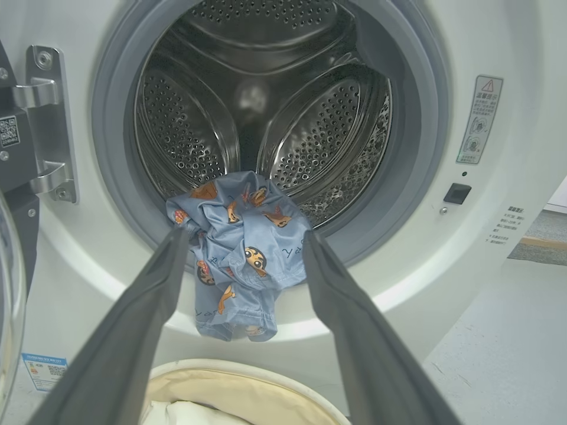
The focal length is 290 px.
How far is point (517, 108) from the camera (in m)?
0.26
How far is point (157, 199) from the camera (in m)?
0.36
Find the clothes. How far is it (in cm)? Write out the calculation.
Location: (237, 253)
Edges: (226, 175), (270, 338)
Apparent size = √((270 - 226)² + (338 - 175)²) = 169 px
Actual size ≈ 21.3 cm
Distance from the camera = focal length × actual size / apparent size = 290 × 21.3 / 169 = 36.6 cm
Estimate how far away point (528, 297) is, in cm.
97.5
